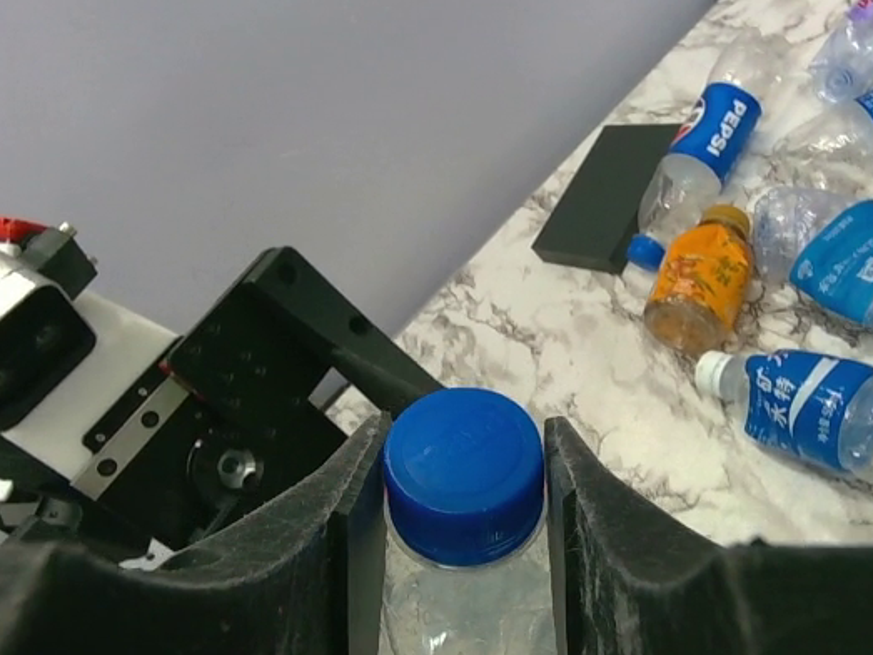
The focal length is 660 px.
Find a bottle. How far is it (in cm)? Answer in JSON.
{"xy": [700, 291], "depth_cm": 46.2}
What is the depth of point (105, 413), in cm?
21.0
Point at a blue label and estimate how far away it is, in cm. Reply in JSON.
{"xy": [848, 264], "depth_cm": 42.2}
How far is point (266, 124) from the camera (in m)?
0.619
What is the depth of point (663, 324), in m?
0.485
